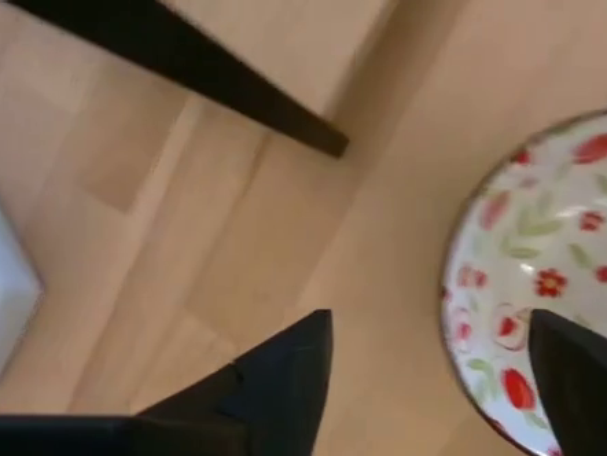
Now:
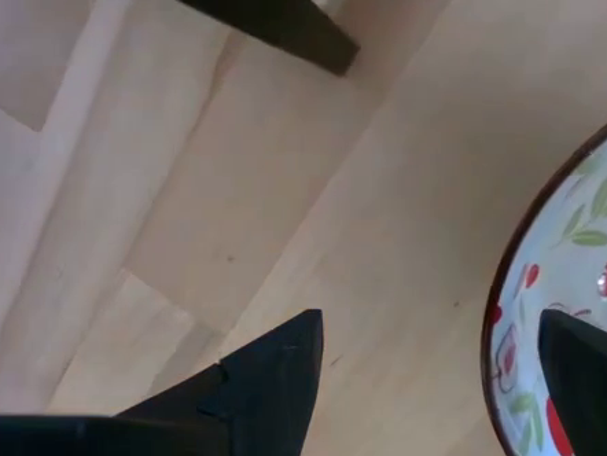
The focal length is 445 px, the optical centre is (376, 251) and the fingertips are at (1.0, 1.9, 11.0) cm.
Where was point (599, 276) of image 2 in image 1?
[535, 281]
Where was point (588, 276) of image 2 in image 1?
[527, 282]
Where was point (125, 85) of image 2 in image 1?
[189, 180]
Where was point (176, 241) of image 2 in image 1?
[223, 287]
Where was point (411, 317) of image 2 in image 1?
[400, 330]
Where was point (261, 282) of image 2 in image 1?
[286, 314]
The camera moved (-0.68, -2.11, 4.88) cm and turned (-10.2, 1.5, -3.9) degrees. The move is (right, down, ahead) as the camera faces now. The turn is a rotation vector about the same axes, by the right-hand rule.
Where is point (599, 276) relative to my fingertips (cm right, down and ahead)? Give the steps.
Match in image 1: (535, 281)
Lens distortion: small
Without the rotation = (535, 281) rotated by (10.2, -1.5, 3.9) degrees = (523, 212)
Disparity in x = 523 - 599 = -76 px
Pixels from centre = 523 - 376 = 147 px
Depth = (focal length * move right - pixels from centre * move ahead) / disparity = (445 * (-0.68) - 147 * 4.88) / (-76) = (-302.6 - 717.36) / (-76) = -1019.96 / (-76) = 13.4 cm
Right of the camera = (x - centre x) * depth / focal length = (599 - 376) * 13.4 / 445 = 6.7 cm
Down from the camera = (y - centre y) * depth / focal length = (276 - 251) * 13.4 / 445 = 0.8 cm
From the fingertips = (right, down, depth) - fingertips = (6.7, 0.8, 13.4) - (1.0, 1.9, 11.0) = (5.7, -1.1, 2.4) cm
If I closed now, would that point be between the fingertips? no
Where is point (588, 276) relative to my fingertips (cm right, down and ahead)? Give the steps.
Match in image 1: (527, 282)
Lens distortion: small
Without the rotation = (527, 282) rotated by (10.2, -1.5, 3.9) degrees = (515, 212)
Disparity in x = 515 - 588 = -73 px
Pixels from centre = 515 - 376 = 139 px
Depth = (focal length * move right - pixels from centre * move ahead) / disparity = (445 * (-0.68) - 139 * 4.88) / (-73) = (-302.6 - 678.32) / (-73) = -980.92 / (-73) = 13.4 cm
Right of the camera = (x - centre x) * depth / focal length = (588 - 376) * 13.4 / 445 = 6.4 cm
Down from the camera = (y - centre y) * depth / focal length = (276 - 251) * 13.4 / 445 = 0.8 cm
From the fingertips = (right, down, depth) - fingertips = (6.4, 0.8, 13.4) - (1.0, 1.9, 11.0) = (5.4, -1.1, 2.4) cm
If I closed now, would that point be between the fingertips? no
